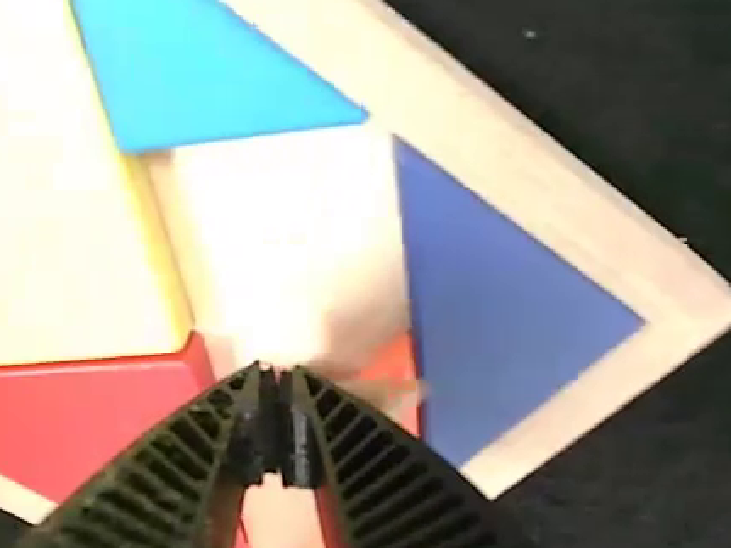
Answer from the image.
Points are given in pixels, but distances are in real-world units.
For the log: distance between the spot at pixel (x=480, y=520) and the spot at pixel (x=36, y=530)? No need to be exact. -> about 5 cm
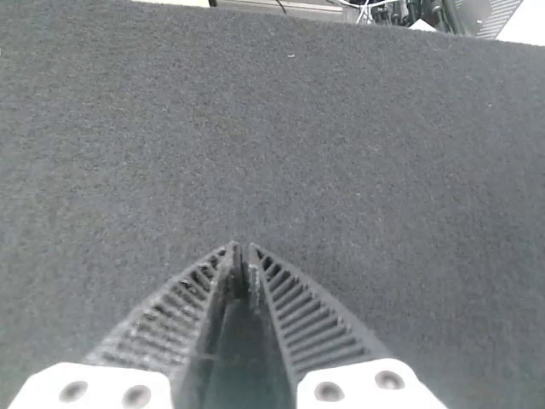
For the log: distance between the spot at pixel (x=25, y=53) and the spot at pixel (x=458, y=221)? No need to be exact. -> about 19 cm
